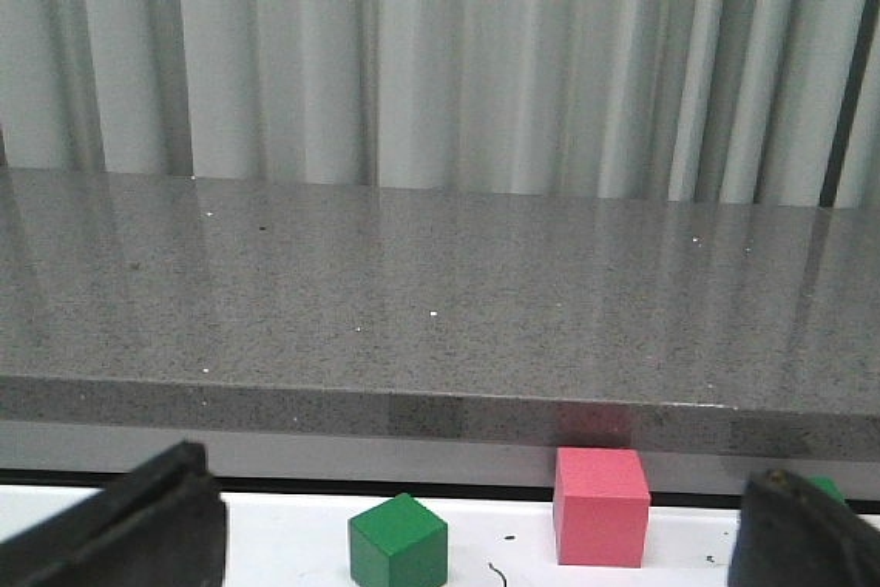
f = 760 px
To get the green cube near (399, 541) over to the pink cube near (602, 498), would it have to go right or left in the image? right
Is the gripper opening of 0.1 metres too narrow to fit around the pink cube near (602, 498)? no
